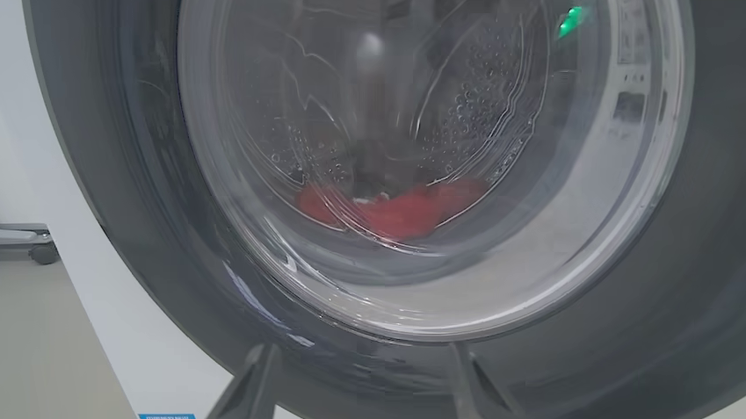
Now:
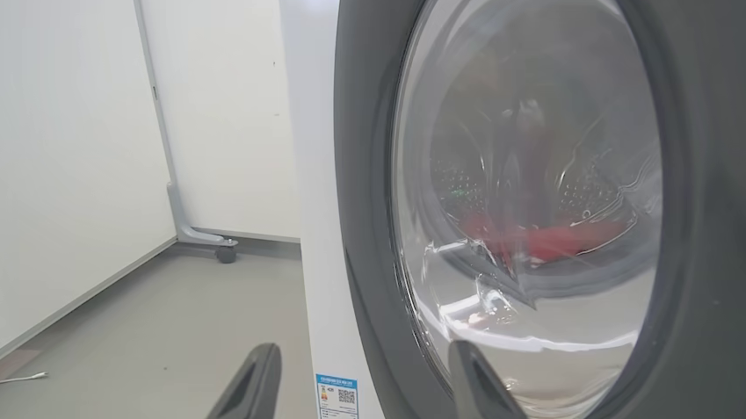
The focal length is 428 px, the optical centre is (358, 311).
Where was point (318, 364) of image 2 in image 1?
[136, 403]
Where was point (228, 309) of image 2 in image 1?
[48, 325]
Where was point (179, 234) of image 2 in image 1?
out of view
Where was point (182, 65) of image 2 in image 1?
out of view
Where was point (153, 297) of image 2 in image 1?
out of view
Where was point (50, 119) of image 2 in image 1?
out of view
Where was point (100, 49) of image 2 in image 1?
out of view
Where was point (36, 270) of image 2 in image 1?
out of view
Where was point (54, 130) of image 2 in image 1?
out of view
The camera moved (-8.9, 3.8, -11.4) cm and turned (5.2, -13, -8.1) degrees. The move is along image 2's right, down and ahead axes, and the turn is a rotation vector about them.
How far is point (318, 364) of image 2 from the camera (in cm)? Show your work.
In image 1: (136, 403)
Lens distortion: small
Corrected for the turn = (136, 403) rotated by (-5.2, 13, 8.1) degrees = (232, 411)
Shift in x = 232 - 318 = -86 px
Pixels from centre = 232 - 358 = -126 px
Depth = (focal length · move right - pixels from centre · move ahead) / shift = (428 · (-8.9) - (-126) · (-11.4)) / (-86) = (-3809.2 - 1436.4) / (-86) = -5245.6 / (-86) = 61.0 cm
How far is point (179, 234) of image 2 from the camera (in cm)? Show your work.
In image 1: out of view, so can't triangulate
Depth ≈ 127.5 cm
